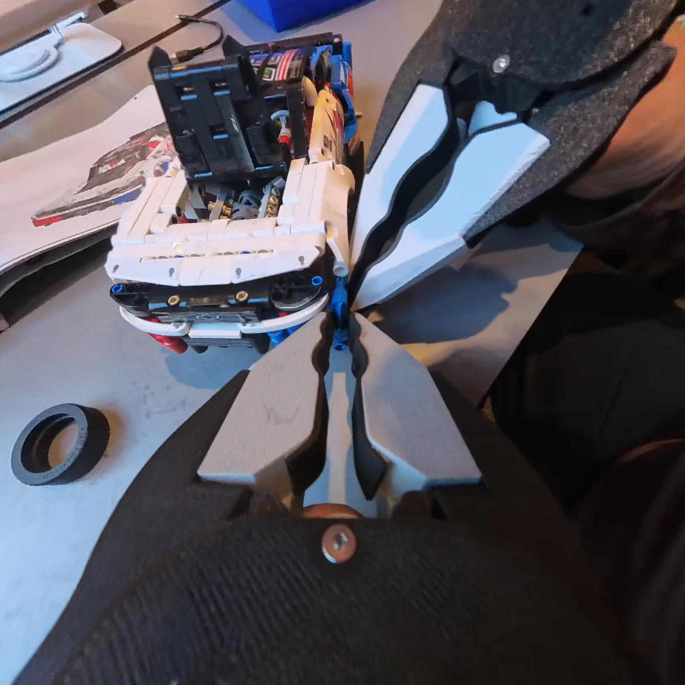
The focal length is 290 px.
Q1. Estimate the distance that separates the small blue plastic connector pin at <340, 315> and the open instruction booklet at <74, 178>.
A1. 317mm.

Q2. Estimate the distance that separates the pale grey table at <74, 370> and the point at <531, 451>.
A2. 351mm.

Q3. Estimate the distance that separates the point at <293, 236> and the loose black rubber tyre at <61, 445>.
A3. 184mm.

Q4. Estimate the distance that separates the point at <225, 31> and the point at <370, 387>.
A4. 551mm.

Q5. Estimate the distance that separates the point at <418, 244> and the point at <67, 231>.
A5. 254mm.

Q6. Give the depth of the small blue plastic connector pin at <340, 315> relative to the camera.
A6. 136mm.

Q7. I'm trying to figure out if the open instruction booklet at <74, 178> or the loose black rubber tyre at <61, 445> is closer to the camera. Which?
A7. The loose black rubber tyre.

